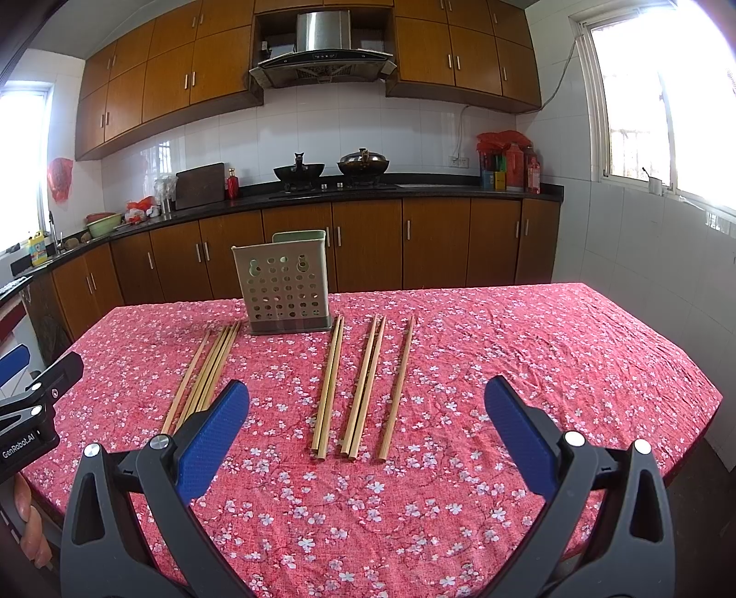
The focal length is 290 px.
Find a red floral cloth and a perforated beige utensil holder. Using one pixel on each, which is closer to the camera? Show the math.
Red floral cloth: pixel (428, 522), depth ≈ 16.3 cm
Perforated beige utensil holder: pixel (282, 277), depth ≈ 38.8 cm
Compare the depths: 16.3 < 38.8
Closer to the camera: red floral cloth
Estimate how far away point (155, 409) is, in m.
0.257
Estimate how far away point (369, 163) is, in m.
1.532
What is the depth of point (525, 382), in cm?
29.7
